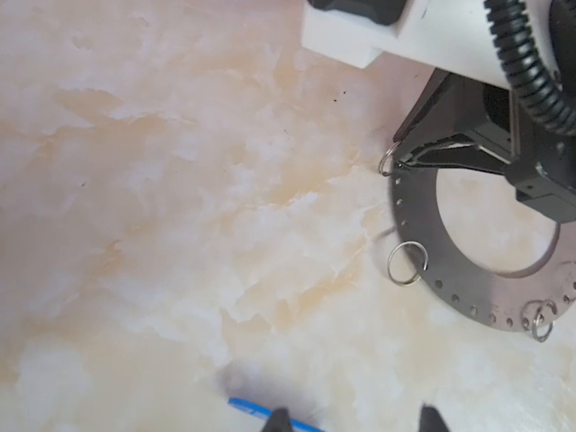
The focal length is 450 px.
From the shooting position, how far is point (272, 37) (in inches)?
10.03

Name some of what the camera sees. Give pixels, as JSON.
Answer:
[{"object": "grey key ring", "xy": [477, 289]}, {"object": "blue tag", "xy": [262, 410]}]

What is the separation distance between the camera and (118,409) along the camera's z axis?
0.211 metres

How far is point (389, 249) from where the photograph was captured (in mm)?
242

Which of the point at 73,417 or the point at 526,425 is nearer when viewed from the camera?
the point at 73,417

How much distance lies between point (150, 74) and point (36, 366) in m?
0.134

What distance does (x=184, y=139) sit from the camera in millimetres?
237

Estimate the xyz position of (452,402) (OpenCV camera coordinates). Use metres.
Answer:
(0.087, 0.090, 0.231)

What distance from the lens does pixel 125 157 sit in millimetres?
231

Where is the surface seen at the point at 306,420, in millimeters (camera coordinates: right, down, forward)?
(11, 89, 221)

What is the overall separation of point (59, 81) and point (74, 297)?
97 mm

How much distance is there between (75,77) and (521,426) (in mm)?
284

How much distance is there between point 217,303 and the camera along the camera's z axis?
0.737 ft

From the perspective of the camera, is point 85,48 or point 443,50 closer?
point 443,50

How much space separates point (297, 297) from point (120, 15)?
16.5 centimetres

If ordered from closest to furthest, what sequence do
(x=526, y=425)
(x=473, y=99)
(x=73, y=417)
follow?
(x=473, y=99), (x=73, y=417), (x=526, y=425)

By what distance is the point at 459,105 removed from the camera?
0.580 feet

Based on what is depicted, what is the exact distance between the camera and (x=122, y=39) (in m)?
0.242
